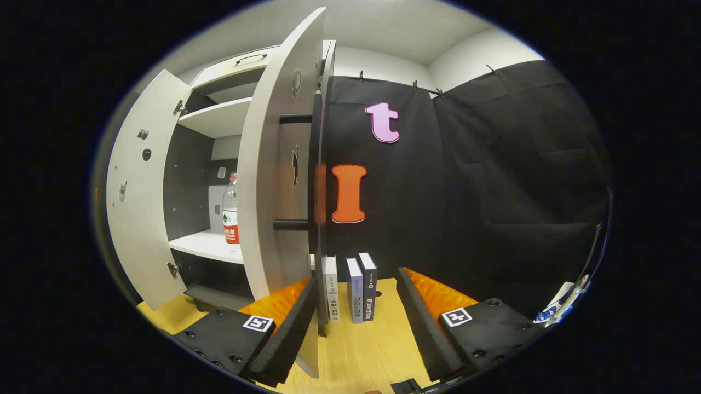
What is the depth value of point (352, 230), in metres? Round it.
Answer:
The depth is 0.93 metres.
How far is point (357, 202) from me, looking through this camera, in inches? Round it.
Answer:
Around 36 inches.
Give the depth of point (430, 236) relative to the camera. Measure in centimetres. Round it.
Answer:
It's 102 centimetres away.
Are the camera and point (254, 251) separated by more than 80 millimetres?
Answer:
Yes
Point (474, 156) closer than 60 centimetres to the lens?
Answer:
No
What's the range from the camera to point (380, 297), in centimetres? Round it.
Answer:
Point (380, 297) sits about 74 centimetres away.
